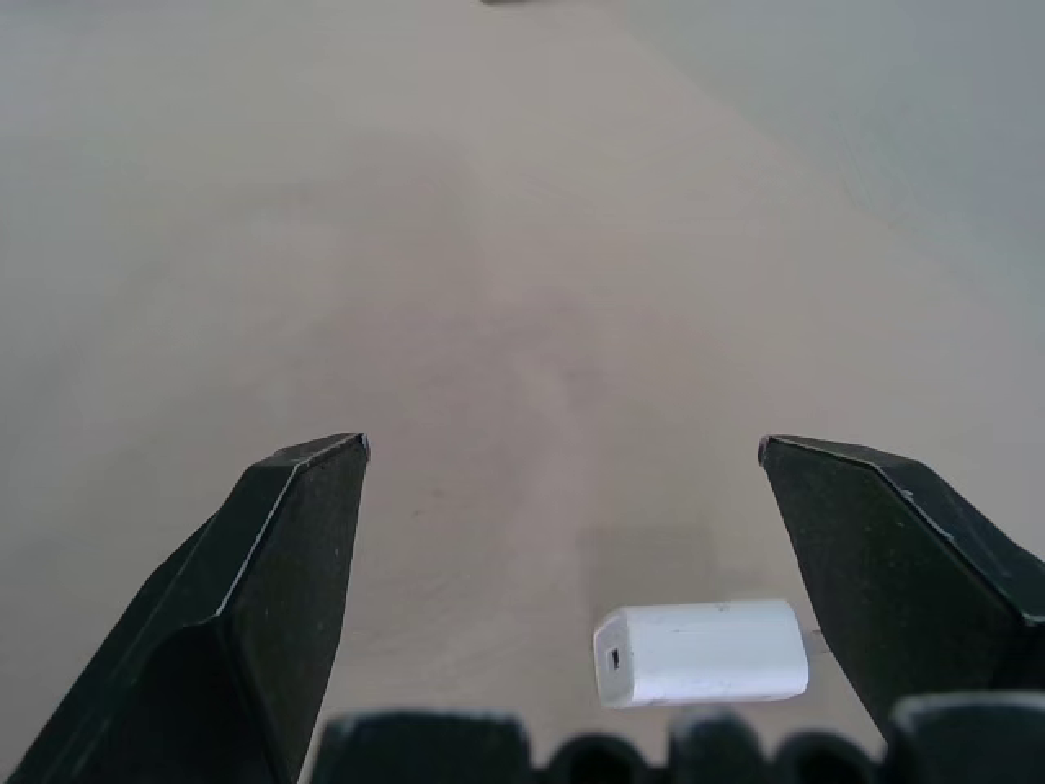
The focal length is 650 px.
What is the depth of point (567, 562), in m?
0.19
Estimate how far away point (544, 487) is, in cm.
20.2
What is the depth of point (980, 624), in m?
0.06
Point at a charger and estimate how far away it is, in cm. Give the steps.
Position in the image: (704, 650)
Edge pixels: (698, 603), (703, 702)
Span in the image = sqrt((703 - 698)**2 + (702 - 603)**2) = 99 px
Real span ~ 2.2 cm
Depth = focal length * real span / span in the image = 650 * 2.2 / 99 = 14.4 cm
